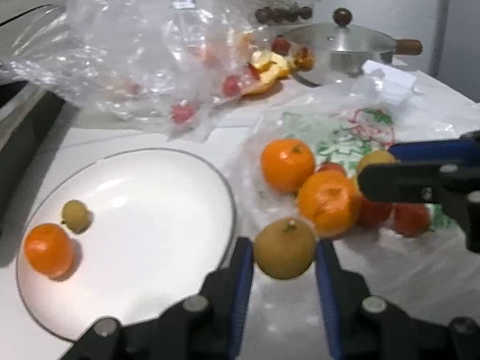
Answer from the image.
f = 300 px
### Pick the nearer of the small brownish-yellow round fruit at <284, 255> and the white round plate at <167, 200>.
1: the white round plate 2: the small brownish-yellow round fruit
2

### Judging by the image, how wide do you think the small brownish-yellow round fruit at <284, 255> is?
1: 2.9 centimeters 2: 1.4 centimeters
1

### What's the as-the-crow-flies distance from the small brownish-yellow round fruit at <284, 255> to the white round plate at <167, 200>?
1: 157.8 centimeters 2: 15.3 centimeters 3: 33.3 centimeters 4: 72.5 centimeters
2

